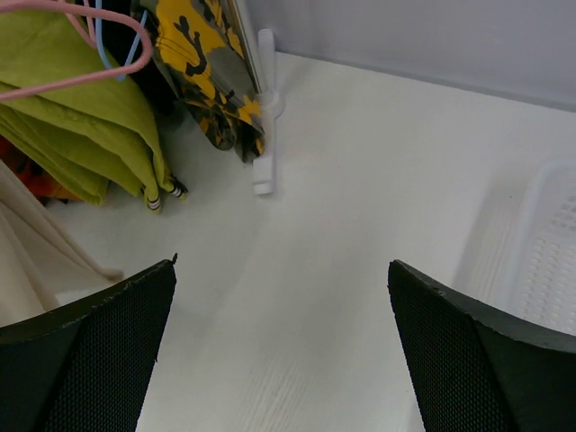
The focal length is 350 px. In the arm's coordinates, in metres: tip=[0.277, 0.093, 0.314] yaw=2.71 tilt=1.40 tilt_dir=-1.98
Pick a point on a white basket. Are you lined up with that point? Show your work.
White basket: at (536, 292)
Going straight down, the gripper lands at: (318, 366)
Error right in the picture ~ 0.257 m
Error up in the picture ~ 0.072 m
Picture right, in the arm's axes = (cos(yaw), sin(yaw)) = (cos(2.71), sin(2.71)) = (-0.908, 0.418)
Picture up, in the arm's axes = (-sin(yaw), cos(yaw)) = (-0.418, -0.908)
Move = error right * picture right + error up * picture up = 0.257 * (-0.908, 0.418) + 0.072 * (-0.418, -0.908) = (-0.263, 0.042) m
Target = tip + move = (0.277, 0.093) + (-0.263, 0.042) = (0.014, 0.135) m
Length of the move = sqrt((-0.263)**2 + 0.042**2) = 0.266 m
Lined up (within 0.02 m)? 0.266 >= 0.02, so no
